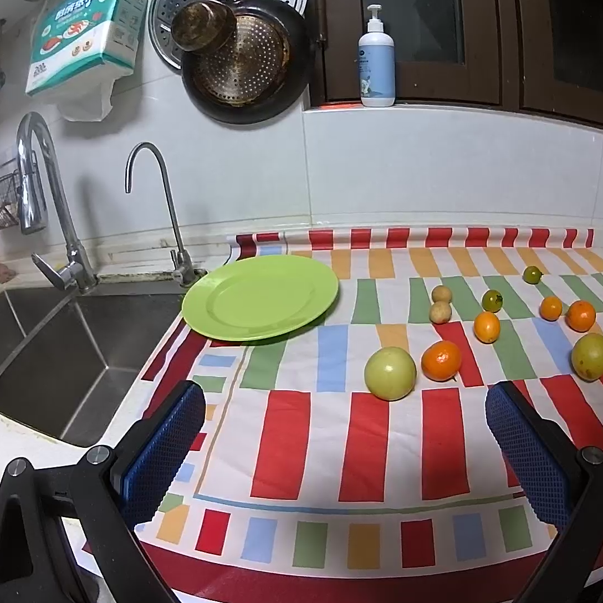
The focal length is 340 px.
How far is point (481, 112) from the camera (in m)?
0.506
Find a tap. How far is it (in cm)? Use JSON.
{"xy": [184, 273], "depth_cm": 54.0}
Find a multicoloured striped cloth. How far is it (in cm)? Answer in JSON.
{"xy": [316, 499], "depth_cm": 22.3}
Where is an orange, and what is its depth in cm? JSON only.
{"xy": [439, 363], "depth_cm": 31.1}
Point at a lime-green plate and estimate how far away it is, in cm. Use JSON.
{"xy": [267, 296], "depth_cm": 47.8}
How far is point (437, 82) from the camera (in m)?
0.536
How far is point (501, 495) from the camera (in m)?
0.208
